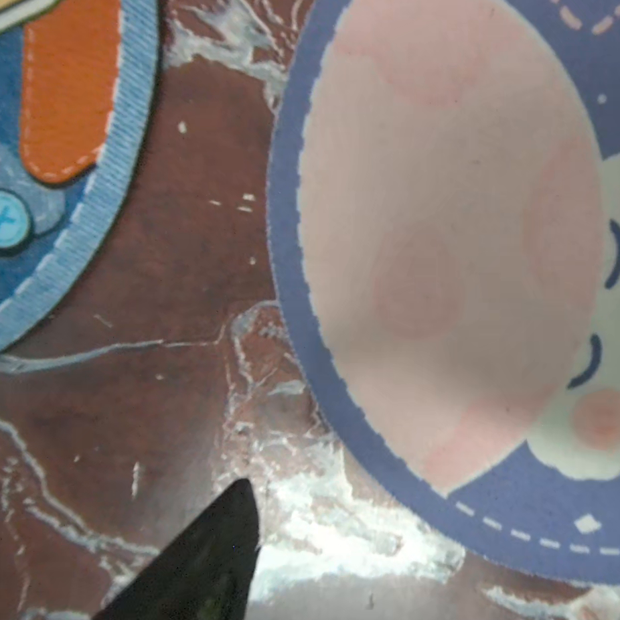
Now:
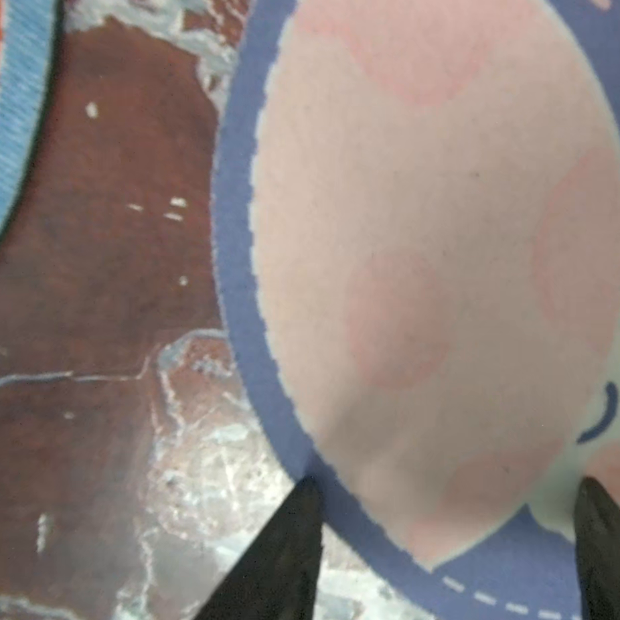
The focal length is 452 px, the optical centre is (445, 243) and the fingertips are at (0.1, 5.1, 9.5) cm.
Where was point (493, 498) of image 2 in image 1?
[497, 435]
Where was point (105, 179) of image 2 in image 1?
[191, 181]
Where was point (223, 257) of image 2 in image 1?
[275, 232]
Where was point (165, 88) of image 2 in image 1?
[239, 108]
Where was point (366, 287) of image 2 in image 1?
[390, 256]
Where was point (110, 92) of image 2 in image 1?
[197, 112]
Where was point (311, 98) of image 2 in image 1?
[345, 104]
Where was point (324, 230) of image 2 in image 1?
[355, 209]
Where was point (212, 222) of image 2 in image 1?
[267, 205]
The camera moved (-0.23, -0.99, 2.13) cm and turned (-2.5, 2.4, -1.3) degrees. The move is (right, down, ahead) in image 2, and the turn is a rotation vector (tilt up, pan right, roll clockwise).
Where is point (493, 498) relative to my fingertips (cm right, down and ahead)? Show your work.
Same point in image 1: (497, 435)
Lens distortion: small
With the camera's turn undone = (497, 435) rotated by (2.5, -2.4, 1.3) degrees = (473, 412)
Disparity in y = 412 − 498 = -86 px
Pixels from centre = 412 − 243 = 169 px
Depth = (focal length × move down − pixels from centre × move ahead) ÷ disparity = (452 × (-0.99) − 169 × 2.13) ÷ (-86) = (-447.48 − 359.97) ÷ (-86) = -807.45 ÷ (-86) = 9.4 cm
Right of the camera ≈ 1.0 cm
Down from the camera ≈ 4.9 cm
From the fingertips = (right, down, depth) − fingertips = (1.0, 4.9, 9.4) − (0.1, 5.1, 9.5) = (0.9, -0.2, -0.1) cm
Would closing now pinch that exact spot? yes
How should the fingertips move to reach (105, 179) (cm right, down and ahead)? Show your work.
Same point in image 1: (191, 181)
Lens distortion: small
With the camera's turn undone = (191, 181) rotated by (2.5, -2.4, 1.3) degrees = (165, 153)
Disparity in x = 165 − 105 = 60 px
Pixels from centre = 165 − 445 = -280 px
Depth = (focal length × move right − pixels from centre × move ahead) ÷ disparity = (452 × (-0.23) − (-280) × 2.13) ÷ 60 = (-103.96 − (-596.4)) ÷ 60 = 492.44 ÷ 60 = 8.2 cm
Right of the camera = (x − centre x) × depth ÷ focal length = (105 − 445) × 8.2 ÷ 452 = -6.2 cm
Down from the camera = (y − centre y) × depth ÷ focal length = (179 − 243) × 8.2 ÷ 452 = -1.2 cm
From the fingertips = (right, down, depth) − fingertips = (-6.2, -1.2, 8.2) − (0.1, 5.1, 9.5) = (-6.3, -6.3, -1.3) cm
Would closing now pinch that exact spot? no
